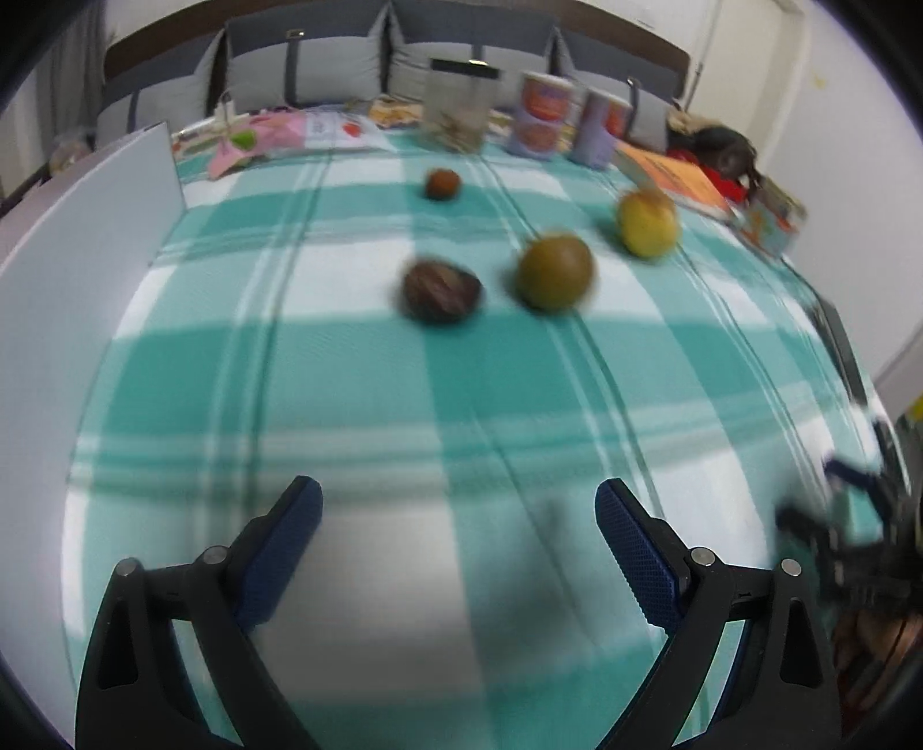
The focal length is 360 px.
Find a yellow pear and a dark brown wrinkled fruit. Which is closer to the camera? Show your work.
Yellow pear: pixel (649, 222), depth ≈ 23.1 cm
Dark brown wrinkled fruit: pixel (440, 292), depth ≈ 16.8 cm
Depths: 16.8 < 23.1
Answer: dark brown wrinkled fruit
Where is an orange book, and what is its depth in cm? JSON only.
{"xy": [678, 178], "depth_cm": 42.5}
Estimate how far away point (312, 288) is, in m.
0.191
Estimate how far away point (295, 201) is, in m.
0.254
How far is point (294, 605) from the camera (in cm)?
9.9
